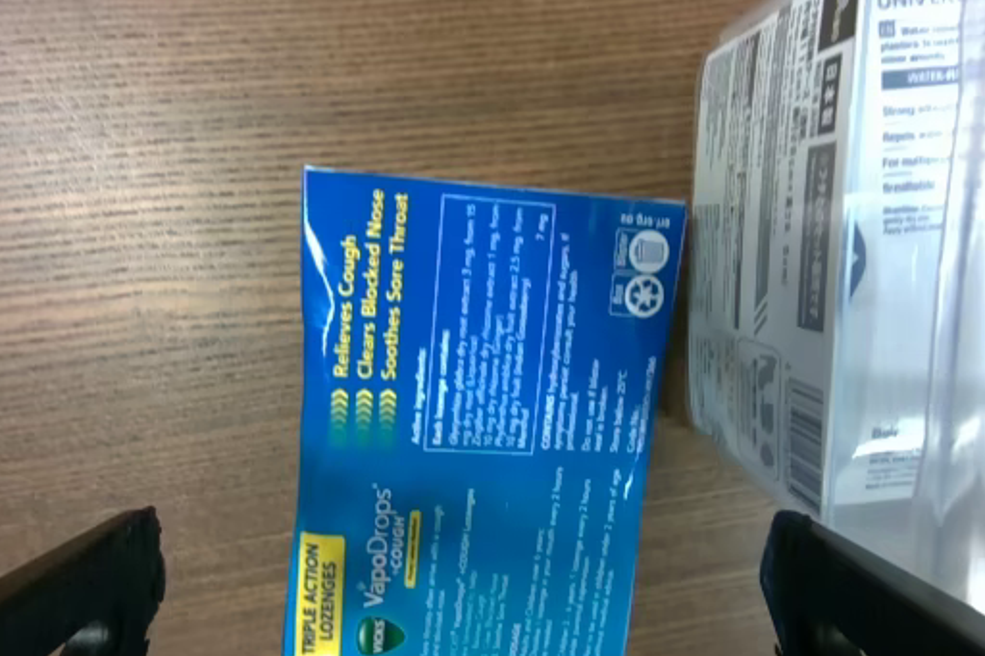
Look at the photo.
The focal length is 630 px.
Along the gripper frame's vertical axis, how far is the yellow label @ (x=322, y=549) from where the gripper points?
3.1 cm down

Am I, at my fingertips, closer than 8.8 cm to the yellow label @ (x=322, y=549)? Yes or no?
yes

